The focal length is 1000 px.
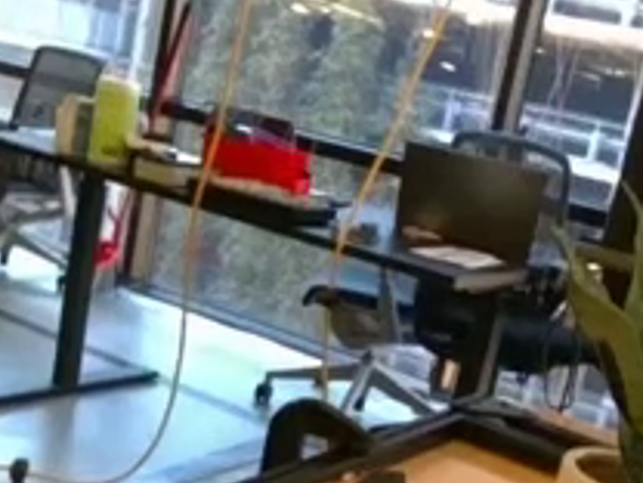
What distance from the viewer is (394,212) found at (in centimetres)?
274.8

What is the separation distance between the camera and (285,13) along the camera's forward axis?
389.0cm

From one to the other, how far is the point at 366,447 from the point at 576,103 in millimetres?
2860

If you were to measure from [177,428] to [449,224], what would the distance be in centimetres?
108.3

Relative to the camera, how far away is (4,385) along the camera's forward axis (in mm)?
3159

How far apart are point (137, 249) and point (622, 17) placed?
2.108 meters

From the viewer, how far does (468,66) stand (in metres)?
3.550

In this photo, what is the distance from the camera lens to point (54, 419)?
2957 millimetres

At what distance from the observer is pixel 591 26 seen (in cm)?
334.9

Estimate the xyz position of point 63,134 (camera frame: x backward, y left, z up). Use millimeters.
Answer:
(-2716, 665, 272)

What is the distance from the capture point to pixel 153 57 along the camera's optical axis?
4164 mm

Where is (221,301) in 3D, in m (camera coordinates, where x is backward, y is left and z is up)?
(-3.903, 0.377, -0.238)

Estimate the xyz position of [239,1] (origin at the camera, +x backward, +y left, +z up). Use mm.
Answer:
(-3975, 302, 909)

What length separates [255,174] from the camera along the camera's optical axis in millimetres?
2609

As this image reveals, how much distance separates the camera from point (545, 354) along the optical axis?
2389 millimetres
